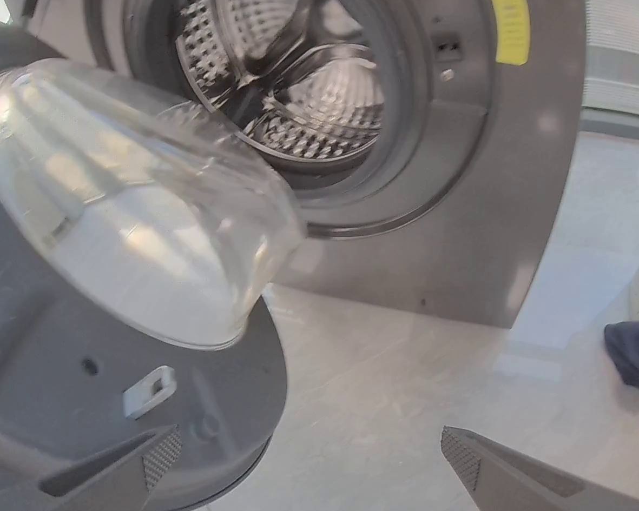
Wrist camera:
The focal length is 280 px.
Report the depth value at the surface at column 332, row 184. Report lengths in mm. That's 338 millimetres.
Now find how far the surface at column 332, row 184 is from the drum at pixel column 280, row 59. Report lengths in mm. I'd say 353 millimetres.
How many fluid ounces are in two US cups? 16 fluid ounces
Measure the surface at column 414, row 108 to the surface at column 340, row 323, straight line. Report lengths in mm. Close to 470 millimetres.
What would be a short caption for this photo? Gripper facing an open washing machine
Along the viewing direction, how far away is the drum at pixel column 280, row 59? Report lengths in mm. 497 millimetres or so.
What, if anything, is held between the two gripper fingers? Nothing is held between the gripper fingers.
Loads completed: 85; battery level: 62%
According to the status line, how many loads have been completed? 85 loads
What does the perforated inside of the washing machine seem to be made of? Shiny metal
